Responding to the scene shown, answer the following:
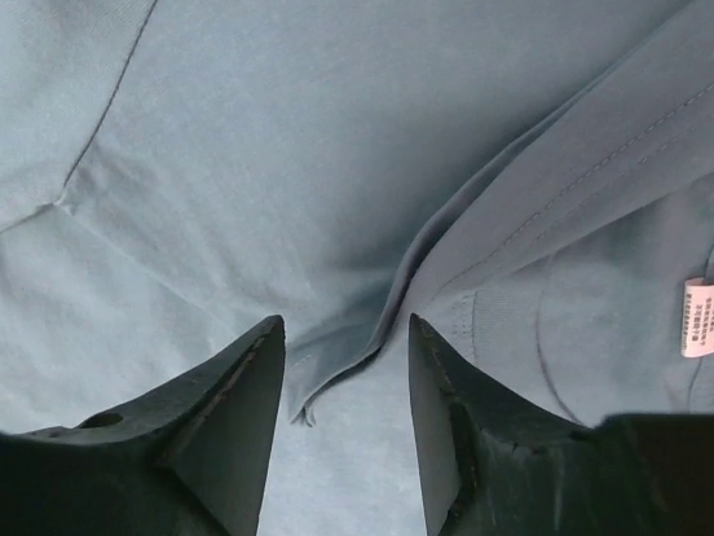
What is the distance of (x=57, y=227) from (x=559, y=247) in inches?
6.71

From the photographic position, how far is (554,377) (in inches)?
7.56

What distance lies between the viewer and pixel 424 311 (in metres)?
0.180

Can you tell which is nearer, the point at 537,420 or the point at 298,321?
the point at 537,420

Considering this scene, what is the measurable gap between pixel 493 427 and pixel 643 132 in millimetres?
111

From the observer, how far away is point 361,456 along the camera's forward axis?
21.5 centimetres

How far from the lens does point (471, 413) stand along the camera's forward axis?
0.257 feet

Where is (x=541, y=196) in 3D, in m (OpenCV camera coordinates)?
(0.055, -0.021, 0.150)

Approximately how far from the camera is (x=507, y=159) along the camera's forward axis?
153 millimetres

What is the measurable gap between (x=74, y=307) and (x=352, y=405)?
0.370 feet

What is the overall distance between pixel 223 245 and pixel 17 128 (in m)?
0.074

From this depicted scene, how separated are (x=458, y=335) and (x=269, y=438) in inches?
3.32

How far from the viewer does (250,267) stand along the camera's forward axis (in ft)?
0.589

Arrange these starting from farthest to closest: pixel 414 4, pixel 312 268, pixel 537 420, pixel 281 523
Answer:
pixel 281 523 > pixel 312 268 > pixel 414 4 > pixel 537 420

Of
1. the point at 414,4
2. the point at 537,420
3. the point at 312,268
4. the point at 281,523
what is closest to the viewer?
the point at 537,420

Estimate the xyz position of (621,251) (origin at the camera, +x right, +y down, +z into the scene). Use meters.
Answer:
(0.089, -0.005, 0.169)

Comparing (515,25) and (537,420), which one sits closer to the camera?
(537,420)

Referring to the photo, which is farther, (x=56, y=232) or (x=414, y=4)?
(x=56, y=232)

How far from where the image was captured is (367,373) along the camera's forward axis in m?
0.196

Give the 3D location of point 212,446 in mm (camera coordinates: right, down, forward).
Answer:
(-23, 28, 81)

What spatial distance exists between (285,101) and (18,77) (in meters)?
0.083

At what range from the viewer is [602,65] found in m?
0.145

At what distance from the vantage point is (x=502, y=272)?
0.168 metres
